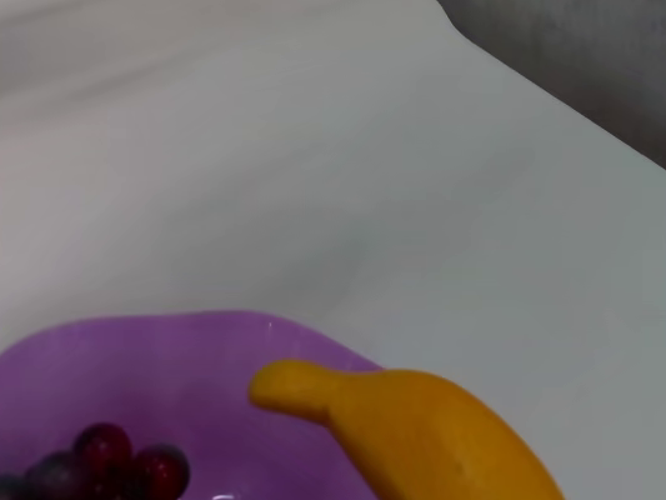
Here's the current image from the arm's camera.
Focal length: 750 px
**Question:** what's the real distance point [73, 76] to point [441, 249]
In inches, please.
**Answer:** 8.5 in

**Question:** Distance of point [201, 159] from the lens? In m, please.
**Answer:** 0.387 m

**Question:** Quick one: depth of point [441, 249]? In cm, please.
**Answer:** 38.2 cm

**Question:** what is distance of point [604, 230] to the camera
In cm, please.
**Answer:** 42.1 cm

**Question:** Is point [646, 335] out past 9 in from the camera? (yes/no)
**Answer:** yes

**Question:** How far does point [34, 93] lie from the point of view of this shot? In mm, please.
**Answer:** 391 mm

